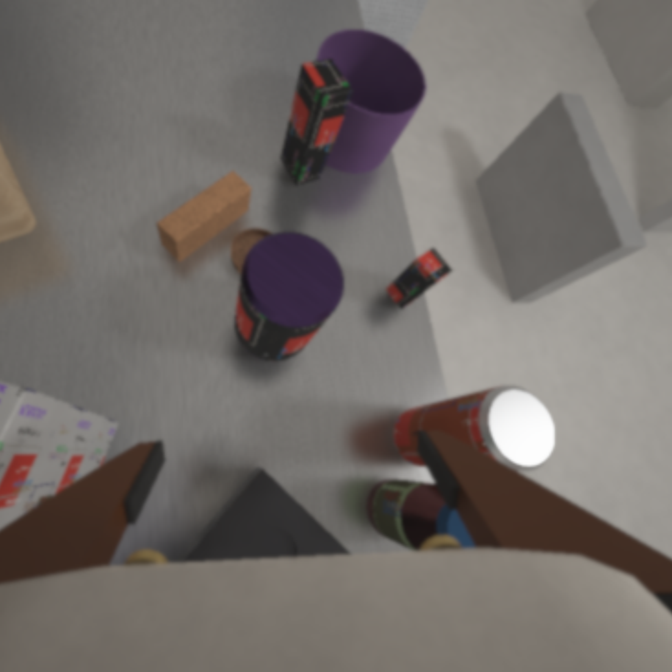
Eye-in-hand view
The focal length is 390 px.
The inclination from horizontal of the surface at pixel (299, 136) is 90 deg.
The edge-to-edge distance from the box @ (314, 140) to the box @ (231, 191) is 64mm.
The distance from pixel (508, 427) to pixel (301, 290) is 157mm.
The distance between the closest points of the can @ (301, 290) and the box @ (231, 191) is 68mm.
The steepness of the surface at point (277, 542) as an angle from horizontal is 1 deg.
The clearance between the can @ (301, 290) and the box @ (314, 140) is 127mm.
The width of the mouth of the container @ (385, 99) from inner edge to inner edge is 112mm.
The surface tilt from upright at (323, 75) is 89 deg.
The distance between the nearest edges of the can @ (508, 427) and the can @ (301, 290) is 109mm.
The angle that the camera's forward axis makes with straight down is 24 deg.
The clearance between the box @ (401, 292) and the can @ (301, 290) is 90mm.
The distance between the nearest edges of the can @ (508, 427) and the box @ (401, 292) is 101mm.
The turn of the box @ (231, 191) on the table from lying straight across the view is 49 deg.
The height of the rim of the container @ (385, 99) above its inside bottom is 81mm.
